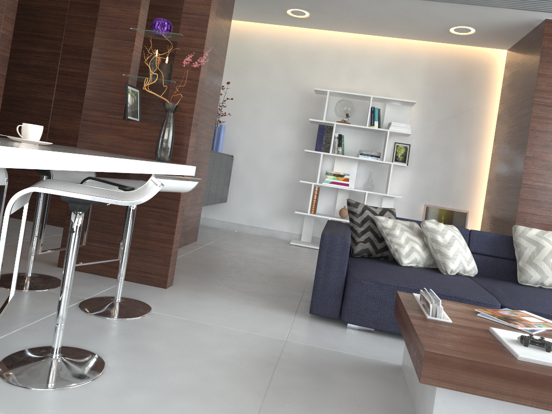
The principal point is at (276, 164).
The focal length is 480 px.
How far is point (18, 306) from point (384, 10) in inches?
159

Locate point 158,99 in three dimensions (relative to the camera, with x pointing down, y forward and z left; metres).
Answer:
(-0.58, 4.25, 1.05)

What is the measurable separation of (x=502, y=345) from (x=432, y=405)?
12.4 inches

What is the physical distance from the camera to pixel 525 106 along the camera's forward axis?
14.8 ft

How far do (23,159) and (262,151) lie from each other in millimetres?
4479

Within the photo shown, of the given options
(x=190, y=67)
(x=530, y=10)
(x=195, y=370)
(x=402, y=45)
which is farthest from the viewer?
(x=402, y=45)

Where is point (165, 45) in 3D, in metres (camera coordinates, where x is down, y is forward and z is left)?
(-1.07, 4.25, 0.99)

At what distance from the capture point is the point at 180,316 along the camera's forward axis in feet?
7.96

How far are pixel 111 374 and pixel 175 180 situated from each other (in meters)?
0.90

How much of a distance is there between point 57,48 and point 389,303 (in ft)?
12.1

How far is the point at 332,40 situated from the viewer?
227 inches

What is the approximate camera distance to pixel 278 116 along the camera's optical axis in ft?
19.1

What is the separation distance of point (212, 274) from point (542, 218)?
298 cm

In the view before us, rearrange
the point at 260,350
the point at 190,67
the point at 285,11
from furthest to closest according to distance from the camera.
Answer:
the point at 285,11 > the point at 190,67 > the point at 260,350

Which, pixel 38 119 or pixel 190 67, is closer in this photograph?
pixel 190 67

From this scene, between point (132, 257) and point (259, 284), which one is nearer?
point (132, 257)

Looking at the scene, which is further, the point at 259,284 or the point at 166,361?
the point at 259,284

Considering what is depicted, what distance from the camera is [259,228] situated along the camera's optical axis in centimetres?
580

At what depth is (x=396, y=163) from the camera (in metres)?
5.30

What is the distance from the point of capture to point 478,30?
16.0 feet

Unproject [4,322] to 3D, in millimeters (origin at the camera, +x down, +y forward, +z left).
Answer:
(667, 2008, 1145)

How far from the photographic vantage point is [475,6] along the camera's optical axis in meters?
4.30

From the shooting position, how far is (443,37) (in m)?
5.26
